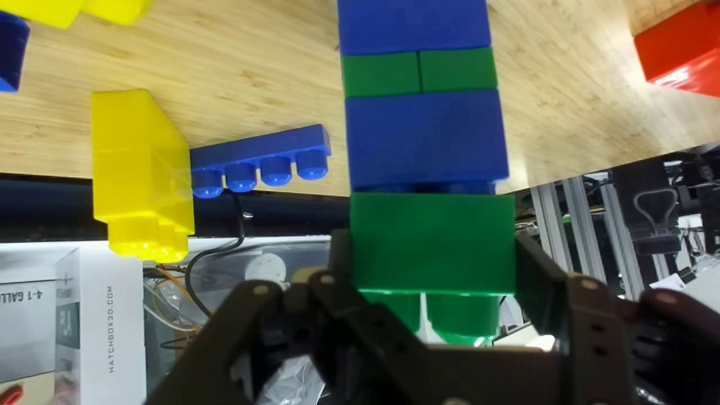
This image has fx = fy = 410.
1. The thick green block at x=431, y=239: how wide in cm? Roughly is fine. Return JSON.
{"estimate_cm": 4}
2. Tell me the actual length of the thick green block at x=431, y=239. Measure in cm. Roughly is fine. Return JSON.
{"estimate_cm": 6}
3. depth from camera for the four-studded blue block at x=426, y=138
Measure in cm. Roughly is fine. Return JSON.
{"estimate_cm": 17}
